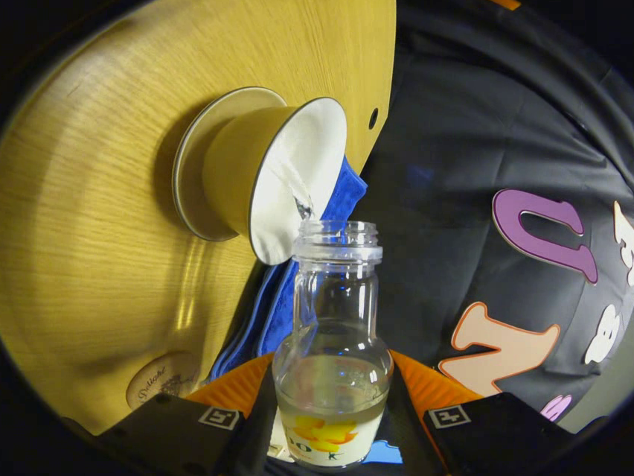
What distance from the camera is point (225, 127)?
102mm

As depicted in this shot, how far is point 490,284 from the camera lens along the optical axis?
425 millimetres

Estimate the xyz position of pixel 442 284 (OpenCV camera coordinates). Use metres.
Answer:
(0.278, 0.117, 0.463)

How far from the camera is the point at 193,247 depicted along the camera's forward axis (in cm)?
15.0

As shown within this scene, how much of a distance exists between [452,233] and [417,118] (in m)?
0.341

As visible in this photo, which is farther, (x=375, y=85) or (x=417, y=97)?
(x=417, y=97)

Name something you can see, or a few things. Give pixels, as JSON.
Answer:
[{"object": "teacup", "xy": [275, 173]}]

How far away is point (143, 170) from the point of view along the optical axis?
0.292 feet

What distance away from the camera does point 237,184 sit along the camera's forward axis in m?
0.093

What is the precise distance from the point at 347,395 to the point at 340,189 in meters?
0.309

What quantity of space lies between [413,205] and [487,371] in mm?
506

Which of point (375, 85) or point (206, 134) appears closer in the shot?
point (206, 134)

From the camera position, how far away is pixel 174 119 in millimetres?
93

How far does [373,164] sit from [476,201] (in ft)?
0.909

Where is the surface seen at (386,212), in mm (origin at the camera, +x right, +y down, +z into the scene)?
(166, -70, 546)

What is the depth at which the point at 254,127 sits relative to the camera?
89 millimetres

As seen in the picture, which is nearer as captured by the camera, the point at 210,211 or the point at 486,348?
the point at 210,211

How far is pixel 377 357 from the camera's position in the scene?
0.310 feet
